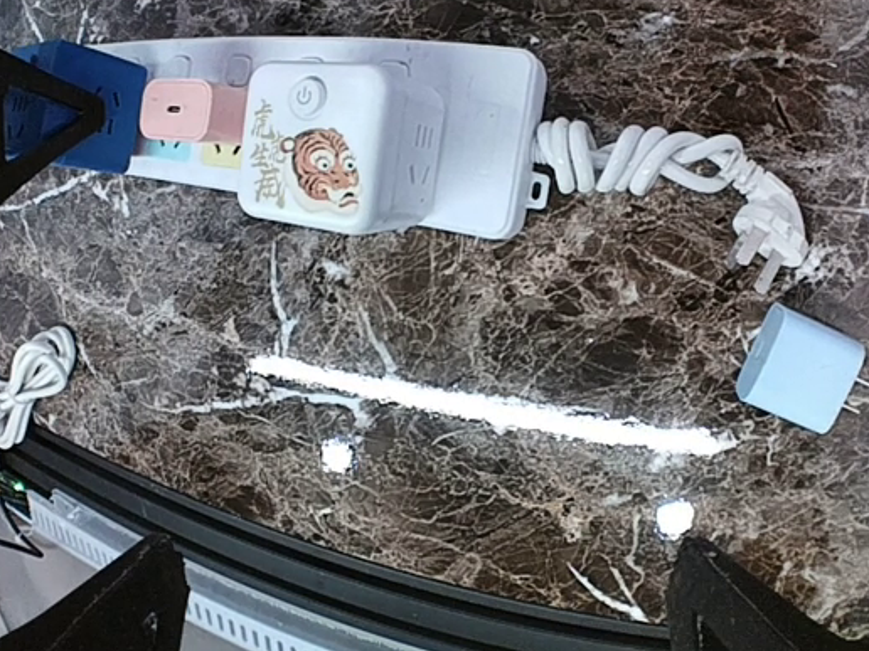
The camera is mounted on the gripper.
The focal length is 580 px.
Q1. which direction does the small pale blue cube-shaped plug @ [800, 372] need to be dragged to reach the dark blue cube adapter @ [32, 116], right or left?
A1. Left.

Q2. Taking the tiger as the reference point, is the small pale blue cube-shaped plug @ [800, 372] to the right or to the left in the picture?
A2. Right.

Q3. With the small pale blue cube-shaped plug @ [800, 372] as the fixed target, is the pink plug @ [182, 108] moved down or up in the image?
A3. Down.

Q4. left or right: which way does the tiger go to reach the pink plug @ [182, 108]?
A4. Left.

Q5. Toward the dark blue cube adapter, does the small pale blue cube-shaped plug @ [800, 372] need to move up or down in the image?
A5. Up.

